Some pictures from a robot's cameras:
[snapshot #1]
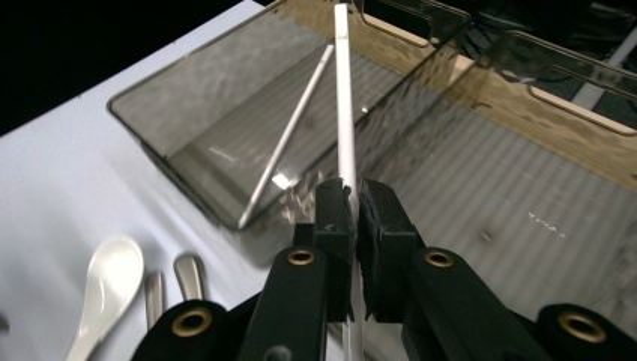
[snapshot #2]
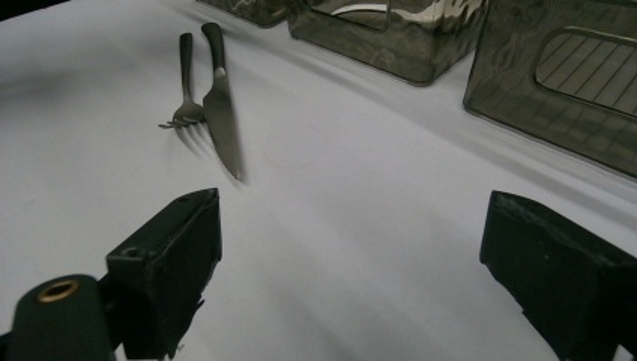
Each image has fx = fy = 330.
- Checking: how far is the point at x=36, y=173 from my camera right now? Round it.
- 21 cm.
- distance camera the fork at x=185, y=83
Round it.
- About 26 cm.
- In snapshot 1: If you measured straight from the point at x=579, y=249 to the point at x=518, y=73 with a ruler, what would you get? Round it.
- Around 15 cm, point to point.
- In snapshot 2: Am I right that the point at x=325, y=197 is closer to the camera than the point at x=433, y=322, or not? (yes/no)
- no
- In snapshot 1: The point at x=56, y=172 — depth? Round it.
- It's roughly 30 cm from the lens.
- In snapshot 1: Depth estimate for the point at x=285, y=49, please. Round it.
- The point at x=285, y=49 sits about 34 cm away.
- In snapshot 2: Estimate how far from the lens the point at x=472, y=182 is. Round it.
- 17 cm from the camera.
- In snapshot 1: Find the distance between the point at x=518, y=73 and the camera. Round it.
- 27 cm.
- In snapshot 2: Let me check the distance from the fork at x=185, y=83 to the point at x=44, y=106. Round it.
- 12 cm or so.
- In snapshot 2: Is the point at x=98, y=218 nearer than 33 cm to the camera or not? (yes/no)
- yes
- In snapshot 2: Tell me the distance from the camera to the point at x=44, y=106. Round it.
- That's 27 cm.
